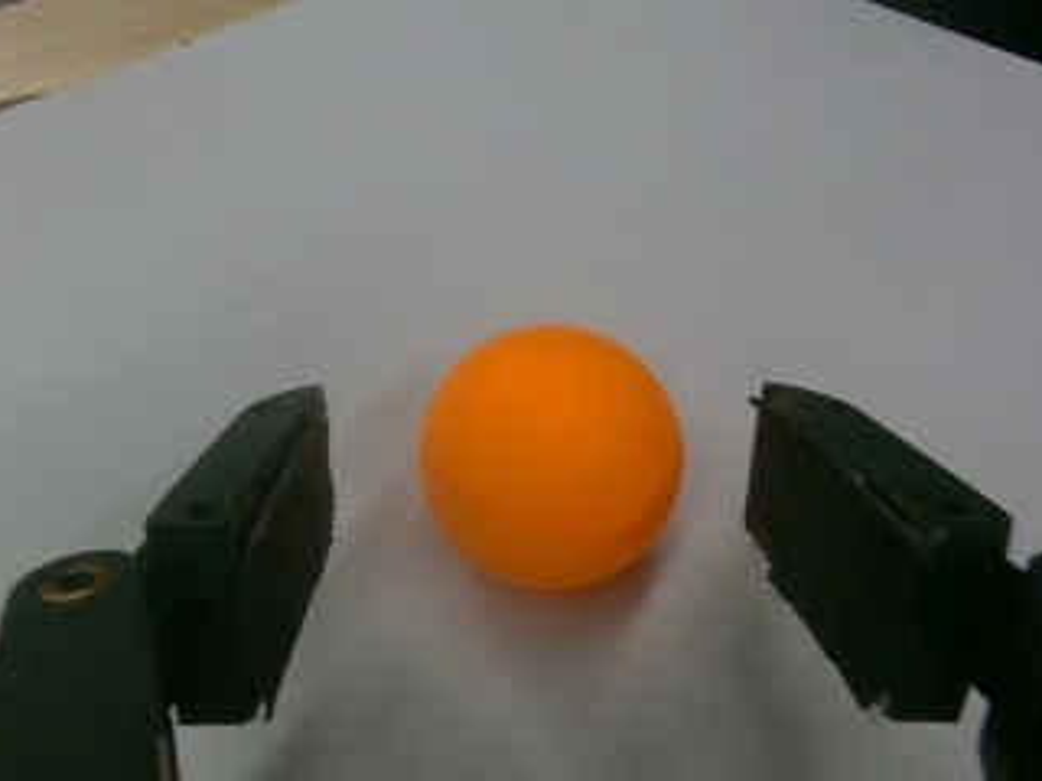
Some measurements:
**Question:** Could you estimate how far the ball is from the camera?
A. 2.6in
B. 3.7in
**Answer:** B.

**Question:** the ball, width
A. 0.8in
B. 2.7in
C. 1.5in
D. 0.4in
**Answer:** C.

